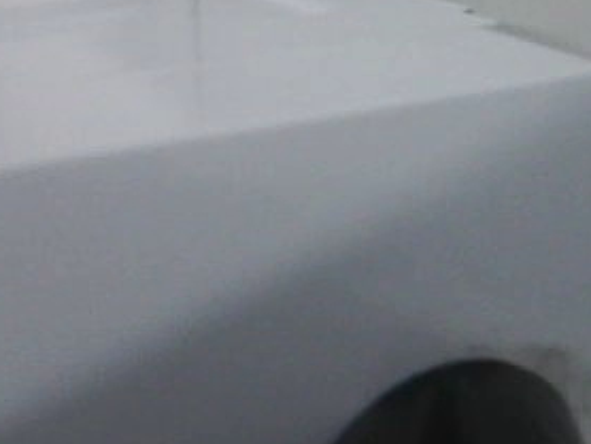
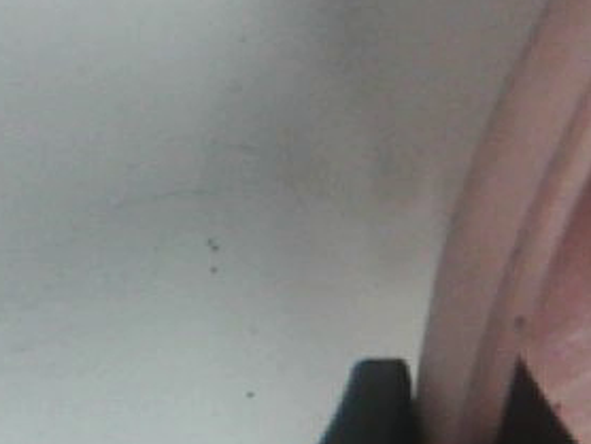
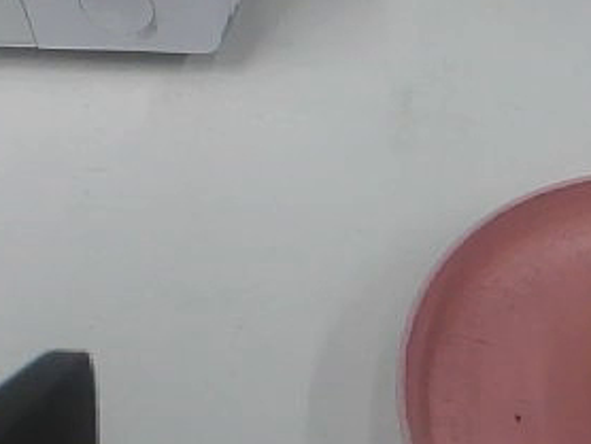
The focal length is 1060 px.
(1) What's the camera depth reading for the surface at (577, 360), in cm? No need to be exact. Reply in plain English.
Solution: About 41 cm.
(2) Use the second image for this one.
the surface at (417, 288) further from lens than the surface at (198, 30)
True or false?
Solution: true
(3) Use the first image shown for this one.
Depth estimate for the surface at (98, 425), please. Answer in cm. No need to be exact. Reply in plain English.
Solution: It's 9 cm away.
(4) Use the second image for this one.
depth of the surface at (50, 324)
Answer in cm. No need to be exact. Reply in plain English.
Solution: 14 cm.
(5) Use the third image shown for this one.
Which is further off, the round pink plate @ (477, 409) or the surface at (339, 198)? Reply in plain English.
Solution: Probably the surface at (339, 198).
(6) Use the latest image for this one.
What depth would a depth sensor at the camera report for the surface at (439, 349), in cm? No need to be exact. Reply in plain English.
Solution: Estimated at 42 cm.
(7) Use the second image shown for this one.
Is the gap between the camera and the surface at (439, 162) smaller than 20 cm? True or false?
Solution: true
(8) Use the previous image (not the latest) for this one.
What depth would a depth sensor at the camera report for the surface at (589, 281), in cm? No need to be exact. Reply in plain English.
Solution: 13 cm.
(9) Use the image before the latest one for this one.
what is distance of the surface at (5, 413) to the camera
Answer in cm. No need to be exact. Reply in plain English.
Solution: Maybe 14 cm.
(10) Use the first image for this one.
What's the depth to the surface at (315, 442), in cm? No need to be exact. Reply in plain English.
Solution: That's 10 cm.
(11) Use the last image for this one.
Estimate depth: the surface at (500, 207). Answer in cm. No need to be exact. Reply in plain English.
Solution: 44 cm from the camera.
